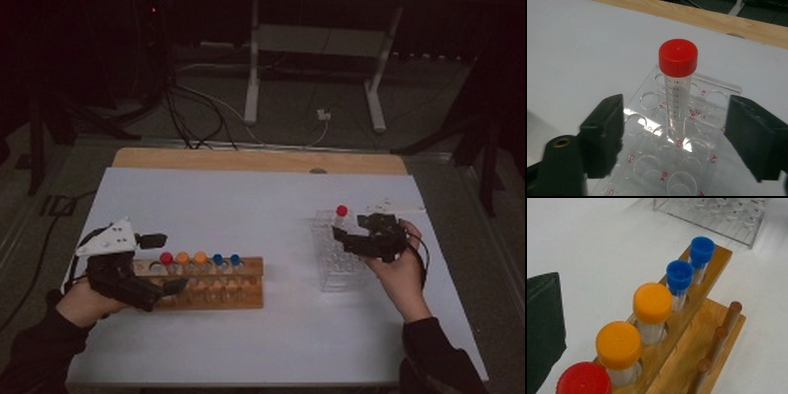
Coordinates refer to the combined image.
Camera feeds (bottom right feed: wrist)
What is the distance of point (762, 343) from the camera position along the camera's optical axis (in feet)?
0.948

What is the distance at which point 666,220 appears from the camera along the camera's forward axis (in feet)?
1.352

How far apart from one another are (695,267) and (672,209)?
0.250 meters

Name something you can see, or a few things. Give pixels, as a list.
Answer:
- wooden rack (688,381)

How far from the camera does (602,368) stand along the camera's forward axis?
125 mm

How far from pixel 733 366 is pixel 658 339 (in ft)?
0.386

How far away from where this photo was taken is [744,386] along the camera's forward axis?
0.260m

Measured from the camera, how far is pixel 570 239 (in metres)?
0.374

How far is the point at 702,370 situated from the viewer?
189 mm

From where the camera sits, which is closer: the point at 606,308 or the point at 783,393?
the point at 783,393

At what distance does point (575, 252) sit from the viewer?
357mm

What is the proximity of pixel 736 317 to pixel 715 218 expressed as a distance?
22.3 centimetres

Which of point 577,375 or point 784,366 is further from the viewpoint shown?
point 784,366

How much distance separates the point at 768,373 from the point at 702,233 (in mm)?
205

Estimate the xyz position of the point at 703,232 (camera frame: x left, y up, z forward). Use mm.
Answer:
(-64, 88, 397)

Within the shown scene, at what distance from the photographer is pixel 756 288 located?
337mm

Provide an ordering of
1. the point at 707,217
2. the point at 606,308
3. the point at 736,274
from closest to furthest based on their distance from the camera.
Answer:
the point at 606,308, the point at 736,274, the point at 707,217

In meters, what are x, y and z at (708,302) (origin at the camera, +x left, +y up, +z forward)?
(-0.053, -0.007, 0.300)
